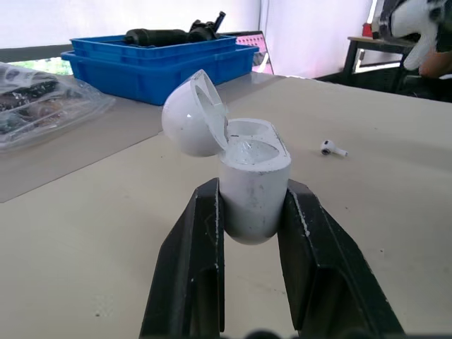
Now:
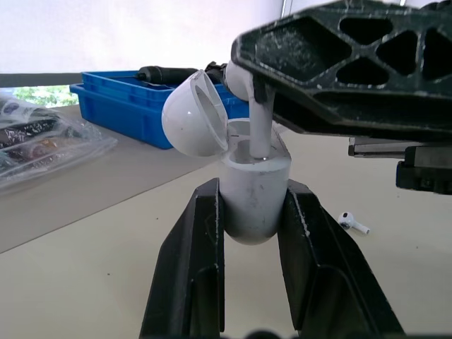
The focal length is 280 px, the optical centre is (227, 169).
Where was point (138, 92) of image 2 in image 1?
[129, 53]
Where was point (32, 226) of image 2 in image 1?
[55, 168]
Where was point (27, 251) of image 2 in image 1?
[56, 185]
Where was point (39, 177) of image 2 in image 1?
[50, 132]
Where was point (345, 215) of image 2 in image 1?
[326, 142]
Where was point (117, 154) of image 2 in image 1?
[116, 112]
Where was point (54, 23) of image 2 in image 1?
out of view
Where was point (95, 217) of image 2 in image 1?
[107, 159]
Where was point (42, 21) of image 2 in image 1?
out of view
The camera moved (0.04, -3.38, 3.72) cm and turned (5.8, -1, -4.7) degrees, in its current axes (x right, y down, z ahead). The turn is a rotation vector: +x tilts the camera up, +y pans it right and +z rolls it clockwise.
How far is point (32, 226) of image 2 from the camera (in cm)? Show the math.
Match in image 1: (55, 168)
Lens distortion: small
With the camera's turn undone = (55, 168) rotated by (-5.8, 1, 4.7) degrees = (61, 182)
Parallax in y = 182 - 226 = -44 px
Pixels from centre = 182 - 169 = 13 px
Depth = (focal length · move down - pixels from centre · move ahead) / parallax = (280 · (-3.38) - 13 · 3.72) / (-44) = (-946.4 - 48.36) / (-44) = -994.76 / (-44) = 22.6 cm
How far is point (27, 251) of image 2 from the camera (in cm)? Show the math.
Match in image 1: (56, 185)
Lens distortion: small
With the camera's turn undone = (56, 185) rotated by (-5.8, 1, 4.7) degrees = (59, 199)
Parallax in y = 199 - 251 = -52 px
Pixels from centre = 199 - 169 = 30 px
Depth = (focal length · move down - pixels from centre · move ahead) / parallax = (280 · (-3.38) - 30 · 3.72) / (-52) = (-946.4 - 111.6) / (-52) = -1058 / (-52) = 20.3 cm
